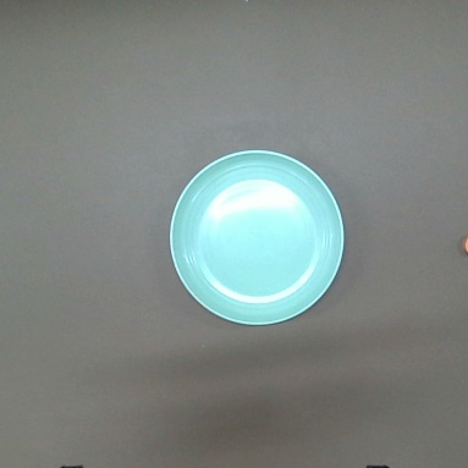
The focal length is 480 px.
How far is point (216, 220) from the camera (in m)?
0.55
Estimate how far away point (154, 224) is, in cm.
55.9
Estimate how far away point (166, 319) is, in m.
0.57
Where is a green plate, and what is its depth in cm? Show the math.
Pixel: (257, 236)
Endpoints: (257, 150), (257, 325)
Size in the image = 325 − 150 = 175 px
Real size ≈ 19.8 cm
Depth = focal length × real size ÷ size in the image = 480 × 19.8 ÷ 175 = 54.3 cm
